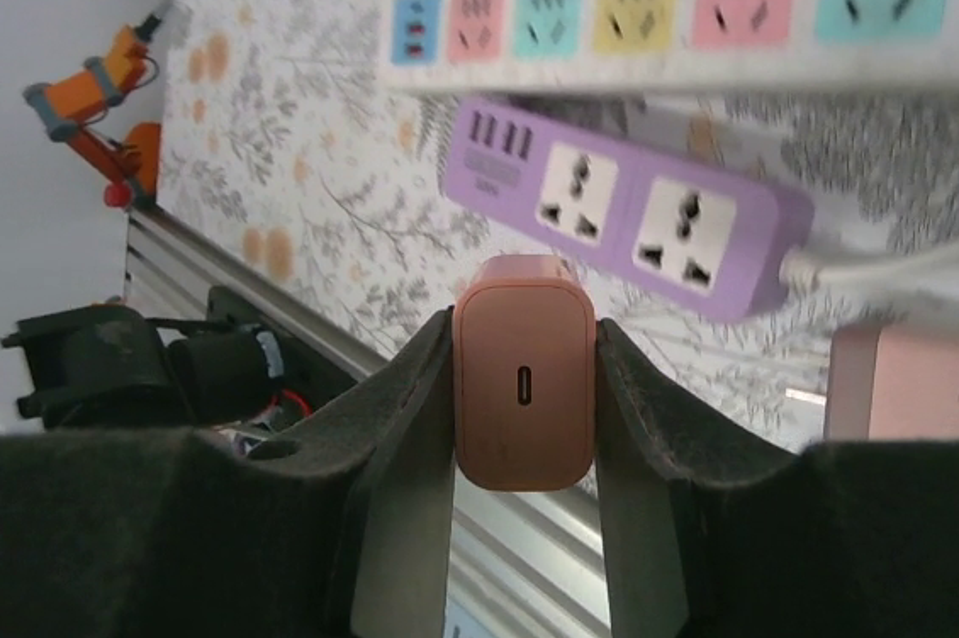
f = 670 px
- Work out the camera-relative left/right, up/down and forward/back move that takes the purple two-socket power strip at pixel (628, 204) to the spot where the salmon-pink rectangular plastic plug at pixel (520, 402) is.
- Left by 37 millimetres / down by 46 millimetres / back by 120 millimetres.
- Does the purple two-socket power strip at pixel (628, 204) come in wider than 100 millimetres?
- No.
